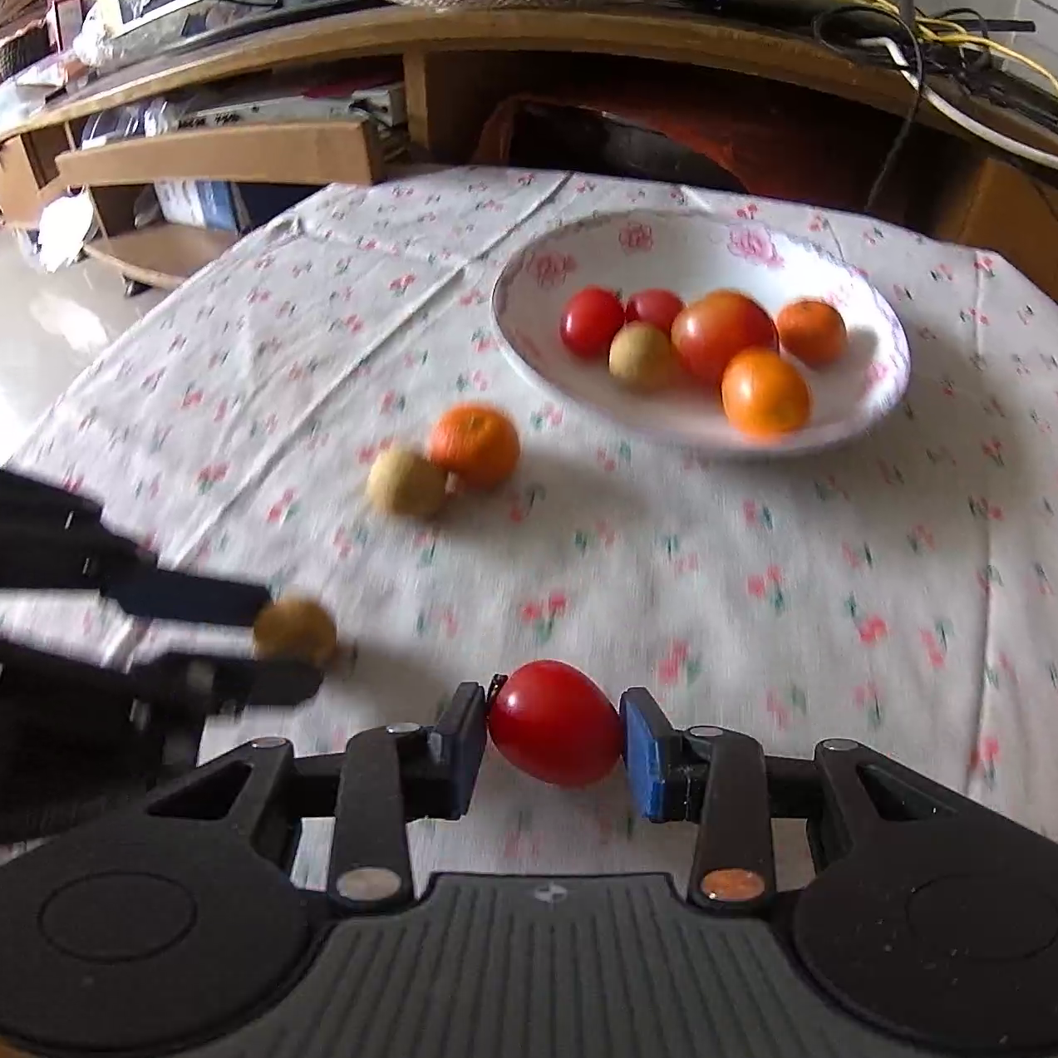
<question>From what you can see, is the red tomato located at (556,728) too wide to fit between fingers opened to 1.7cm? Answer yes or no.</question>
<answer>yes</answer>
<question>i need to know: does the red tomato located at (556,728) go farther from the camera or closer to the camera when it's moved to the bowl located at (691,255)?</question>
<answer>farther</answer>
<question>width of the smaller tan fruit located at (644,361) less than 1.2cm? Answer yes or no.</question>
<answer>no</answer>
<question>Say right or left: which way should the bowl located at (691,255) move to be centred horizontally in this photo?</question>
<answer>left</answer>
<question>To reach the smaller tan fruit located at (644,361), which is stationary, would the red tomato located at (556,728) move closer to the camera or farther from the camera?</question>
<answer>farther</answer>
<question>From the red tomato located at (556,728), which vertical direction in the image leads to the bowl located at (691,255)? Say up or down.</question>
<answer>up</answer>
